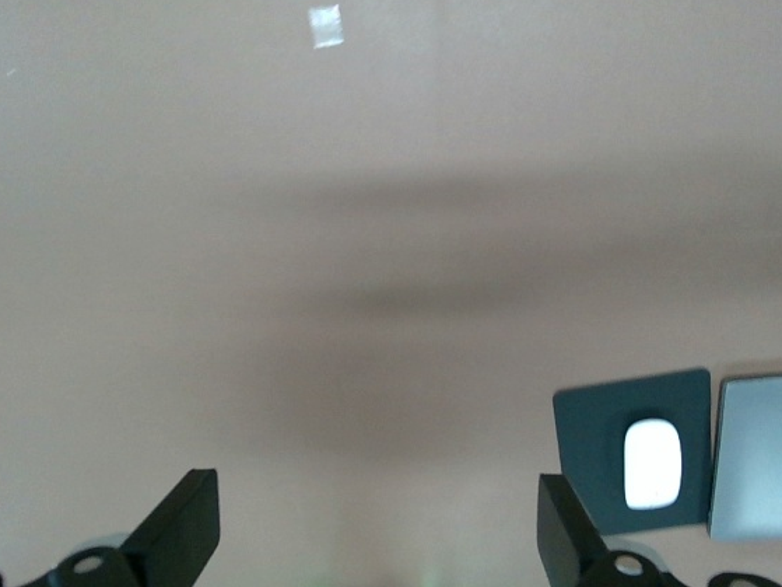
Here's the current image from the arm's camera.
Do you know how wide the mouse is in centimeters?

6.1 cm

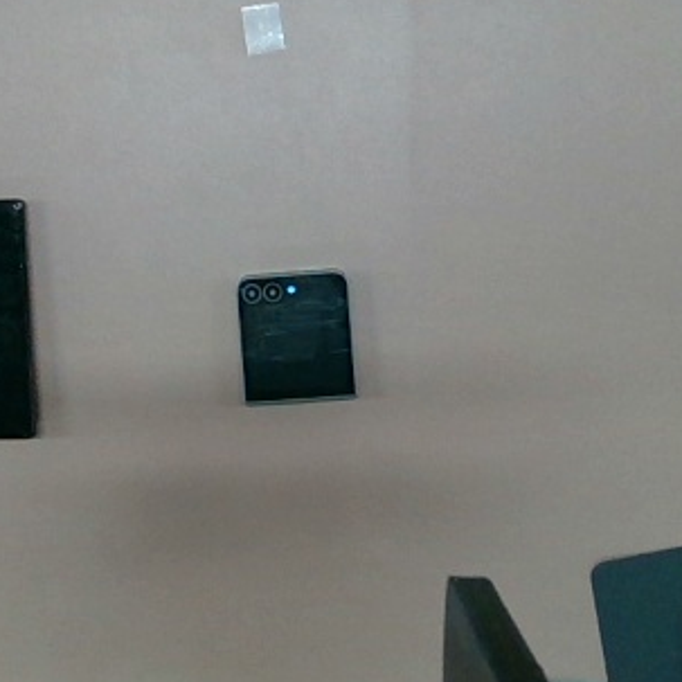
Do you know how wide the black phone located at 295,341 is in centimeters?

7.0 cm

